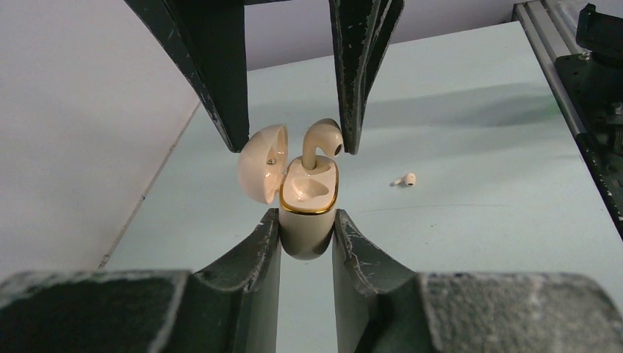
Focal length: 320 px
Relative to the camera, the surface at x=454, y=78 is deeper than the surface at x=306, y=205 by 44.4 cm.
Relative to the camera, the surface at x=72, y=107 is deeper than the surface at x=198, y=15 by 39.2 cm.
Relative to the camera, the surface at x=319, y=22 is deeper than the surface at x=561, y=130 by 30.0 cm.
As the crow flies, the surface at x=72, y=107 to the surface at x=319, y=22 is 52.4 cm.
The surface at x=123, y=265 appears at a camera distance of 51.5 cm.
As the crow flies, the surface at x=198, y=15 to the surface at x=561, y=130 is 49.1 cm.
